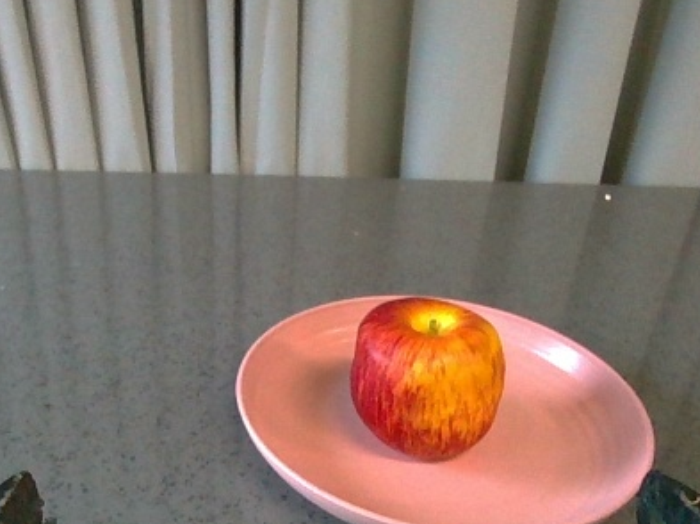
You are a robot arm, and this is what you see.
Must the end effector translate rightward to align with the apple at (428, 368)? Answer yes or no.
yes
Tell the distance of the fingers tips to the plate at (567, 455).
10.5 inches
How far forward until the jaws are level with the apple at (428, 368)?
6.7 inches
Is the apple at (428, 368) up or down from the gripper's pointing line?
down
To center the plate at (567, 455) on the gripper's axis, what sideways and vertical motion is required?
right 5.3 inches; down 5.7 inches
